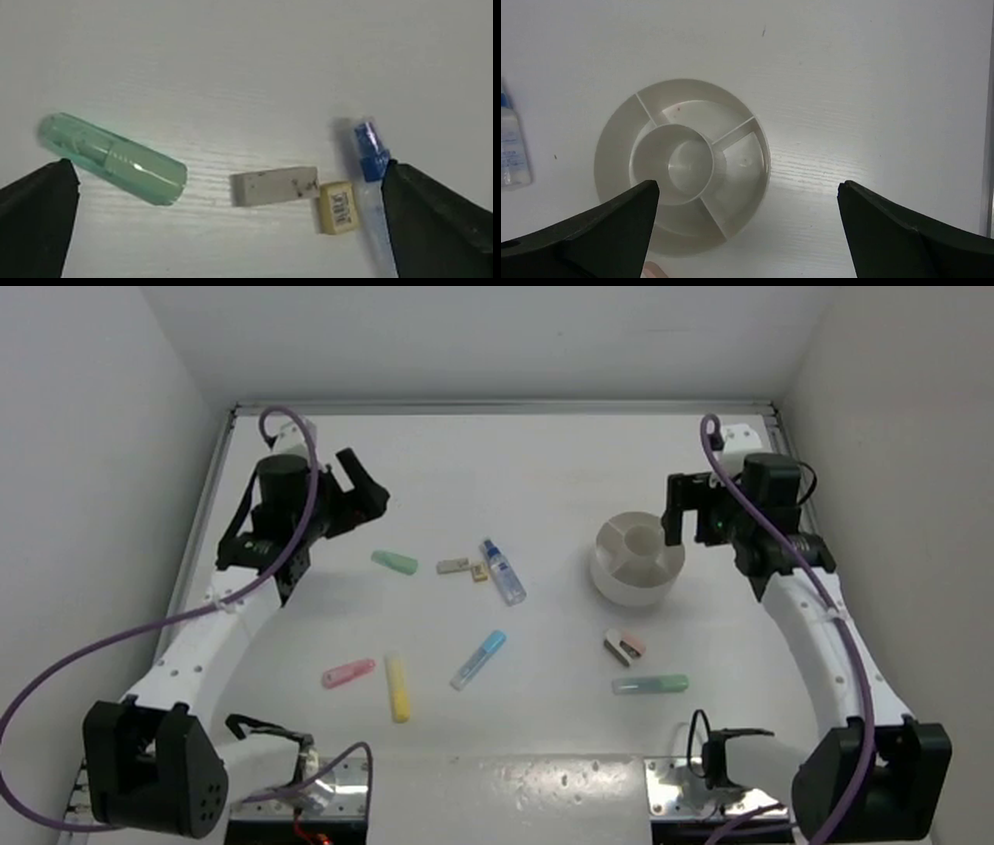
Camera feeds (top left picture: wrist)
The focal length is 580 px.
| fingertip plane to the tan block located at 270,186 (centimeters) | 12 |
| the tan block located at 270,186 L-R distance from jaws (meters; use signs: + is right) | +0.02 |
